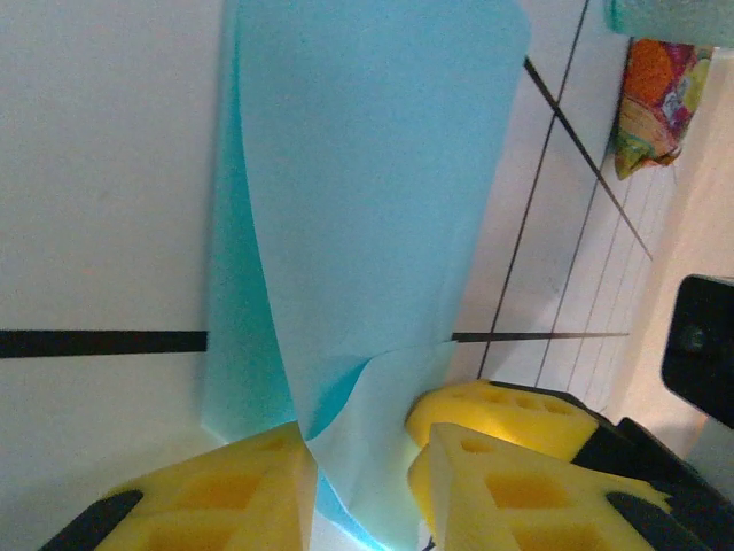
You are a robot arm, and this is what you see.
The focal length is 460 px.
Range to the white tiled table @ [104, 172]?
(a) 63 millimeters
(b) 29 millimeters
(a)
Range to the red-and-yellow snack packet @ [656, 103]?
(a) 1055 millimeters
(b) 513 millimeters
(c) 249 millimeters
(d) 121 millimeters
(c)
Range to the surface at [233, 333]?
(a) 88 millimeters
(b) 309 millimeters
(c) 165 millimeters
(a)
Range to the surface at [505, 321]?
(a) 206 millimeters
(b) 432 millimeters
(a)
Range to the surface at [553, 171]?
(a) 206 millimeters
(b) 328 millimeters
(a)
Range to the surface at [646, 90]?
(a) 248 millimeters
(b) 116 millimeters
(a)
